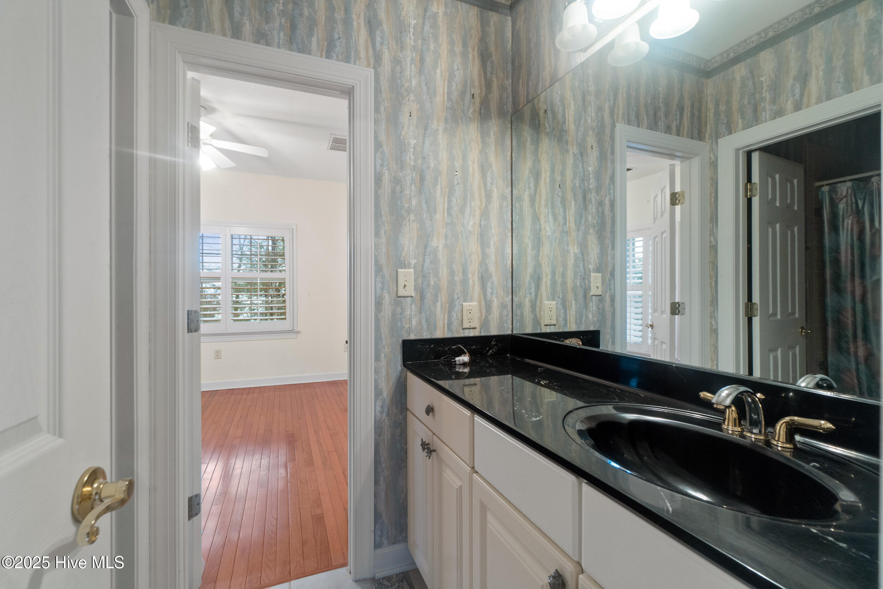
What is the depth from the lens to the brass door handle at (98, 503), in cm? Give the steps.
Edges: (133, 479), (78, 545)
Physical size across the line of sight: about 10.5 cm
Size in pixels = sqrt((133 - 78)^2 + (545 - 479)^2) = 86 px
Focal length: about 370 px
Depth = focal length * physical size / size in pixels = 370 * 10.5 / 86 = 45.2 cm
